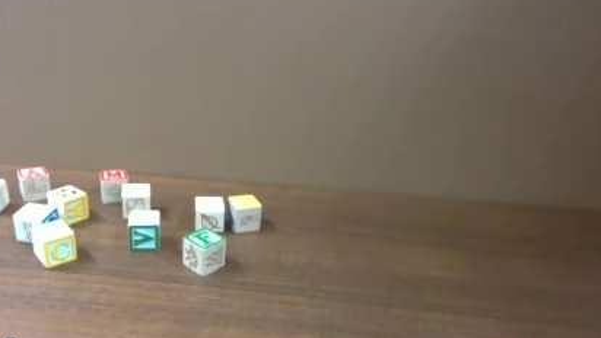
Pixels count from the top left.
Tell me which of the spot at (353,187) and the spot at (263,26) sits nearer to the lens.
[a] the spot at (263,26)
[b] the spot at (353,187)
a
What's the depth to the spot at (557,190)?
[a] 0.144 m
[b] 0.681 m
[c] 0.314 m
b
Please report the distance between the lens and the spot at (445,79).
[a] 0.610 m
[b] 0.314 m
a
